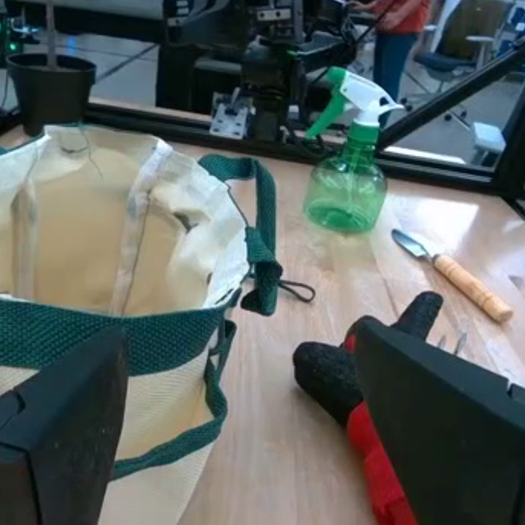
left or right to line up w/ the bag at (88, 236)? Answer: left
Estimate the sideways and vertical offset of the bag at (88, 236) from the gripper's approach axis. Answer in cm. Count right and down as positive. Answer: [-7.7, 4.2]
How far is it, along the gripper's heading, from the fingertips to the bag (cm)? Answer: 20.5
